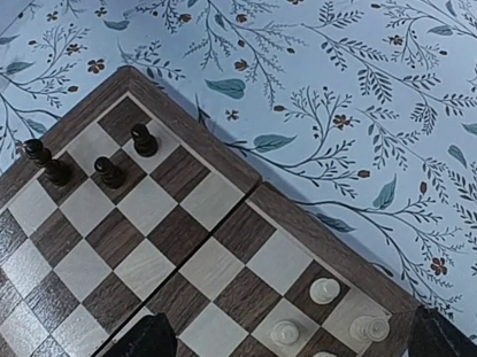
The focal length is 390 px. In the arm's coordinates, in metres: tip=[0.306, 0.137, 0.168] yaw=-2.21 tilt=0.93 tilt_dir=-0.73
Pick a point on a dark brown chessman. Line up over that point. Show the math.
Dark brown chessman: at (113, 176)
Spot straight below the gripper: (263, 329)
Error right in the picture ≈ -0.097 m
Error up in the picture ≈ 0.090 m
Picture right, in the arm's axes = (cos(yaw), sin(yaw)) = (cos(-2.21), sin(-2.21)) = (-0.597, -0.803)
Picture up, in the arm's axes = (-sin(yaw), cos(yaw)) = (0.803, -0.597)
Move = error right × picture right + error up × picture up = -0.097 × (-0.597, -0.803) + 0.090 × (0.803, -0.597) = (0.130, 0.024) m
Goal = tip + move = (0.306, 0.137) + (0.130, 0.024) = (0.436, 0.161) m
Length of the move = √(0.130² + 0.024²) = 0.132 m
Lined up already (within 0.02 m)? 0.132 ≥ 0.02, so no
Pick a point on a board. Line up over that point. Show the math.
Board: at (194, 242)
Spot straight below the gripper: (263, 329)
Error right in the picture ≈ -0.042 m
Error up in the picture ≈ 0.053 m
Picture right, in the arm's axes = (cos(yaw), sin(yaw)) = (cos(-2.21), sin(-2.21)) = (-0.597, -0.803)
Picture up, in the arm's axes = (-sin(yaw), cos(yaw)) = (0.803, -0.597)
Move = error right × picture right + error up × picture up = -0.042 × (-0.597, -0.803) + 0.053 × (0.803, -0.597) = (0.068, 0.002) m
Goal = tip + move = (0.306, 0.137) + (0.068, 0.002) = (0.374, 0.139) m
Length of the move = √(0.068² + 0.002²) = 0.068 m
Lined up already (within 0.02 m)? 0.068 ≥ 0.02, so no
